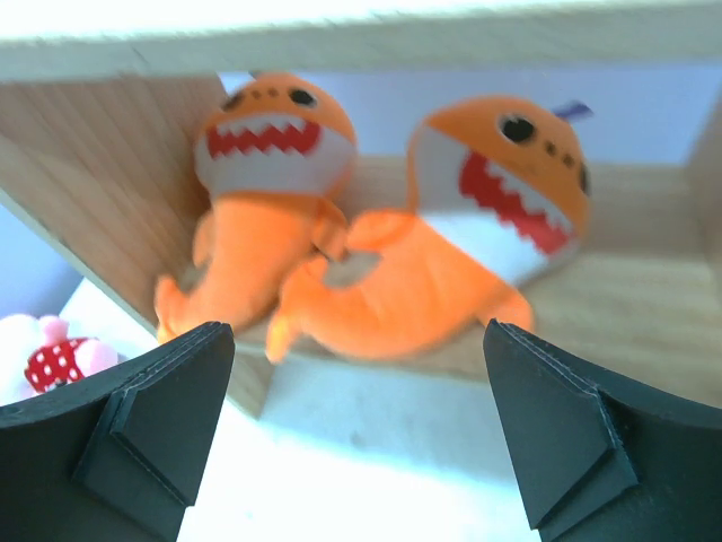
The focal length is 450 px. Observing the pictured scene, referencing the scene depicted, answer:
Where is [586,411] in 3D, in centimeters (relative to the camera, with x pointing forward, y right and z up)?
(8.5, 4.4, -2.7)

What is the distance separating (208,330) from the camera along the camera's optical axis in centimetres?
13.1

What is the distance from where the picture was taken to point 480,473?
0.427 meters

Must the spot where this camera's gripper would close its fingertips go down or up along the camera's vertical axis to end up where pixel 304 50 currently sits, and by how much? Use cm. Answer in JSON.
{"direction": "up", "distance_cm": 7.8}

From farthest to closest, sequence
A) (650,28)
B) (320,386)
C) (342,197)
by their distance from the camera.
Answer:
1. (320,386)
2. (342,197)
3. (650,28)

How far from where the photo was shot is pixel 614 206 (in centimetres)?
32.1

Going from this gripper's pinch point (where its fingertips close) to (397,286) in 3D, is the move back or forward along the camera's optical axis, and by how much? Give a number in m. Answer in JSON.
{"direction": "forward", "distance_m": 0.108}

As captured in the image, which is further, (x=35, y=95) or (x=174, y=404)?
(x=35, y=95)

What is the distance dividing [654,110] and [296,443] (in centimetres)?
48.4

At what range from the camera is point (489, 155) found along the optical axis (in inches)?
9.86

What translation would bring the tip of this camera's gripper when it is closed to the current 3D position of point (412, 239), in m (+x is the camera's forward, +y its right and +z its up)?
(0.110, 0.034, 0.036)

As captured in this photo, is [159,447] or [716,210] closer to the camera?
[159,447]

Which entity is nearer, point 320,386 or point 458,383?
point 458,383

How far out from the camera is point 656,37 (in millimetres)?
98

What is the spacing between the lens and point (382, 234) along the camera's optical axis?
0.264 meters

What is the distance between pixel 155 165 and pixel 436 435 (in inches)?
14.19

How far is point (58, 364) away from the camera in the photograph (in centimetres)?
51.4

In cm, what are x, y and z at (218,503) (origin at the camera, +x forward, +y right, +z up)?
(45.3, -14.5, -24.0)

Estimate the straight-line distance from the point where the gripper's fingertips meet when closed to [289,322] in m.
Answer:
0.109

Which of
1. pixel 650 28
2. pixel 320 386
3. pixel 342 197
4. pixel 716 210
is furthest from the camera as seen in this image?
pixel 320 386

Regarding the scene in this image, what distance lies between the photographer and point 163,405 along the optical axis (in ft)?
0.323

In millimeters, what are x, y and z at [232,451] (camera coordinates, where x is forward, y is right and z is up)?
(483, -137, -198)

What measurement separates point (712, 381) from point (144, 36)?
1.008 feet

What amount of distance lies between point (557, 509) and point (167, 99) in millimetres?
335

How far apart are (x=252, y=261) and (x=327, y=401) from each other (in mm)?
263

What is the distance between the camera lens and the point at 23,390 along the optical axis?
0.525 metres

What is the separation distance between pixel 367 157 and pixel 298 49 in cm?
28.5
